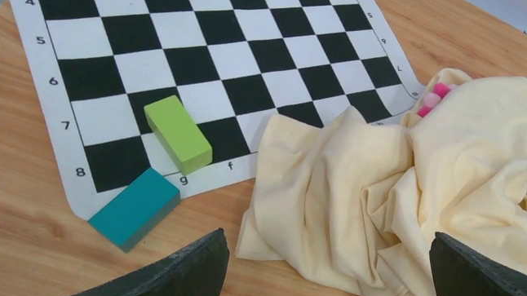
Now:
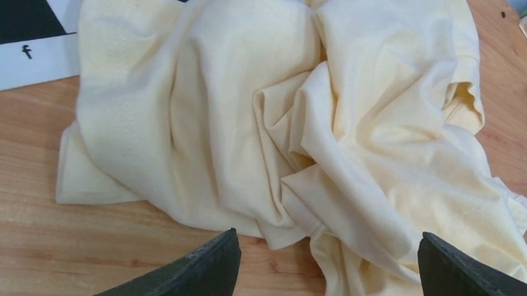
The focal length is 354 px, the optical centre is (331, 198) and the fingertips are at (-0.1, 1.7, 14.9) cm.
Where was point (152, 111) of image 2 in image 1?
[295, 201]
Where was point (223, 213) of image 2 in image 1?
[335, 273]
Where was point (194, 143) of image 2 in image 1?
[319, 224]
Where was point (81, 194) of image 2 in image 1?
[249, 253]
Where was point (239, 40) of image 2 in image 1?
[352, 156]
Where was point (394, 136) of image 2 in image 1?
[470, 222]
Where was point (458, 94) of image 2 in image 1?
out of view
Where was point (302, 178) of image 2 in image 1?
[392, 252]
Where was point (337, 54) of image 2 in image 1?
[422, 161]
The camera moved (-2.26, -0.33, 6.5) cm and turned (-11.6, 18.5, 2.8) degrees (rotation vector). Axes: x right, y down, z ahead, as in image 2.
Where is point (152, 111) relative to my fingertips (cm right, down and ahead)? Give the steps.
Same point in image 1: (295, 201)
Lens distortion: small
With the camera's turn undone = (295, 201) rotated by (11.6, -18.5, -2.8) degrees = (167, 130)
Disparity in y = 130 − 111 = 19 px
Pixels from centre = 130 − 198 = -68 px
Depth = (focal length × move down − pixels from centre × move ahead) / disparity = (354 × (-0.33) − (-68) × 6.5) / 19 = (-116.82 − (-442)) / 19 = 325.18 / 19 = 17.1 cm
Right of the camera = (x − centre x) × depth / focal length = (152 − 331) × 17.1 / 354 = -8.6 cm
Down from the camera = (y − centre y) × depth / focal length = (111 − 198) × 17.1 / 354 = -4.2 cm
Offset = (right, down, depth) − fingertips = (-8.6, -4.2, 17.1) − (-0.1, 1.7, 14.9) = (-8.5, -5.9, 2.2) cm
If I closed now, would that point be between the fingertips? no
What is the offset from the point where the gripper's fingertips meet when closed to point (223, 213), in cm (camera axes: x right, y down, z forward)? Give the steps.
Same point in image 1: (335, 273)
Lens distortion: small
With the camera's turn undone = (335, 273) rotated by (11.6, -18.5, -2.8) degrees = (220, 204)
Disparity in y = 204 − 213 = -9 px, too small to triangulate
Estimated depth ≈ 19.1 cm
Right of the camera = (x − centre x) × depth / focal length = (223 − 331) × 19.1 / 354 = -5.8 cm
Down from the camera = (y − centre y) × depth / focal length = (213 − 198) × 19.1 / 354 = 0.8 cm
Offset = (right, down, depth) − fingertips = (-5.8, 0.8, 19.1) − (-0.1, 1.7, 14.9) = (-5.7, -0.9, 4.2) cm
If I closed now, would that point be between the fingertips? no
